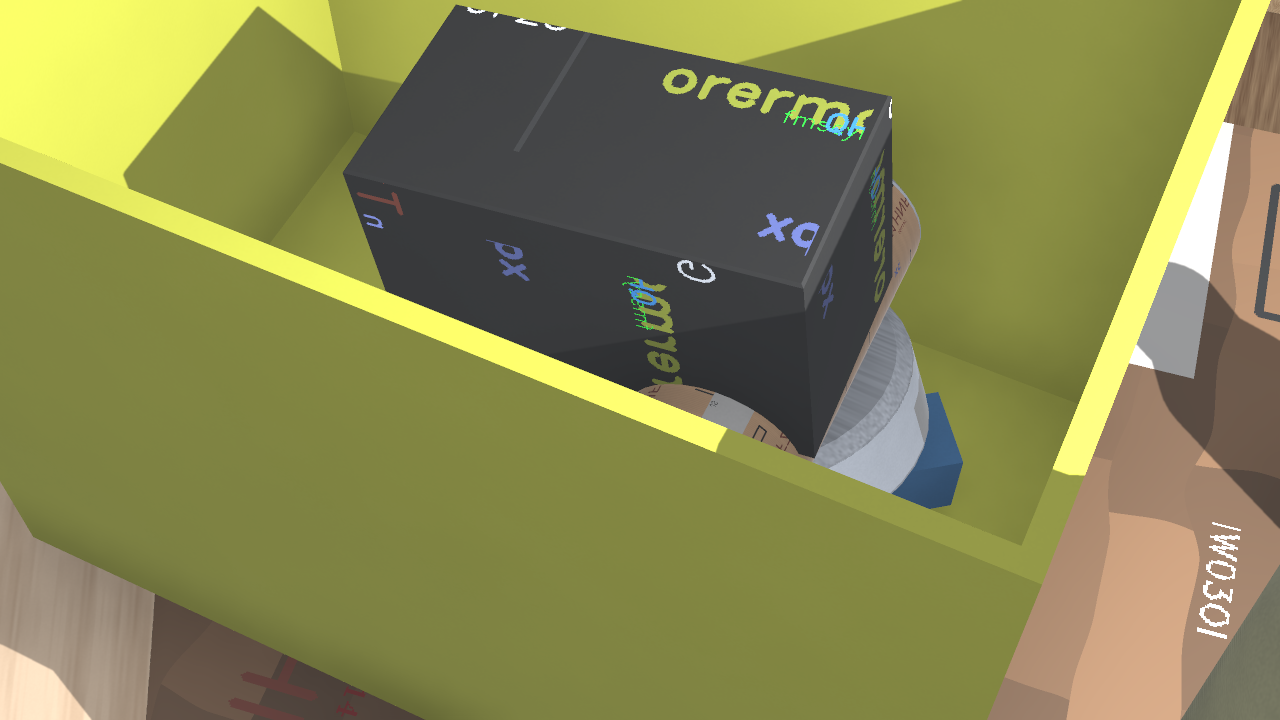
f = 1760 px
Prompt: What's the camera's distance to the box at pixel (637,211), in cm? Tell me briefly.
Response: The camera is 43.5 cm from the box at pixel (637,211).

Prompt: Pick the farther one: point (873,381) or point (997,377). Tell me briefly.
Response: My answer is point (997,377).

Prompt: Estimate how far from the lens point (989,331) is. Answer in cm. Tell me briefly.
Response: I'd say 59.0 cm.

Prompt: Does point (294,404) lie beyond 75 cm of the camera?
Response: no

Prompt: So how far away from us is point (1057,489) in this picture, in cm? Tell me briefly.
Response: 33.0 cm from the camera.

